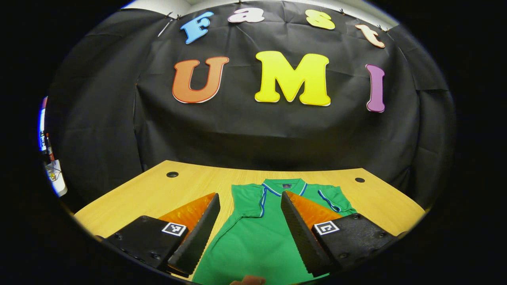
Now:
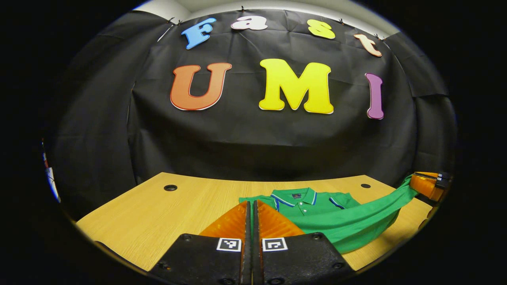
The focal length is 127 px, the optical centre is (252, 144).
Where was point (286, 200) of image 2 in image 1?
[275, 190]
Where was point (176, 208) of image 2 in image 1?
[175, 192]
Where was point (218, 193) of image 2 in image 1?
[214, 179]
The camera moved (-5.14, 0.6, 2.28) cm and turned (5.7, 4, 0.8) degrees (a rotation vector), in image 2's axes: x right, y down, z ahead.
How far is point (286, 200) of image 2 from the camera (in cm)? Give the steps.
Same point in image 1: (275, 190)
Lens distortion: too large to triangulate
Depth by eye ~ 32.6 cm
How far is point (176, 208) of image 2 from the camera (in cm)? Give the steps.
Same point in image 1: (175, 192)
Lens distortion: too large to triangulate
Depth by eye ~ 25.7 cm
